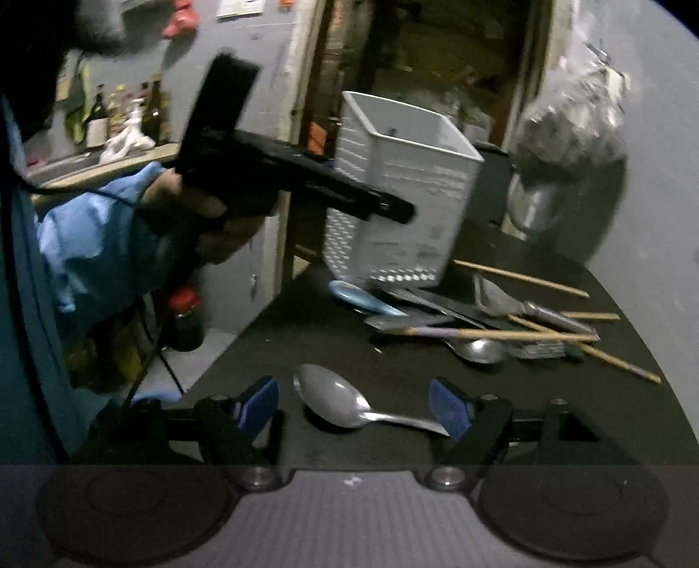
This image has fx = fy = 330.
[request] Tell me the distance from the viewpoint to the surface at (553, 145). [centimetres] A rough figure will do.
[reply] I'd estimate 46 cm.
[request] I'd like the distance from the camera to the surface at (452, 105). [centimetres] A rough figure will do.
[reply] It's about 169 cm away.
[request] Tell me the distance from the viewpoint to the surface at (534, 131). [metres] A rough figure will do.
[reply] About 0.46 m from the camera.
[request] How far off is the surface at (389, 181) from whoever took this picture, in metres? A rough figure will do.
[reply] It's 0.25 m away.
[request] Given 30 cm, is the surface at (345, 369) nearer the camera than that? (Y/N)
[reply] Y
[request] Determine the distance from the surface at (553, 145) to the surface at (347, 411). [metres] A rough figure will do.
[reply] About 0.58 m apart.
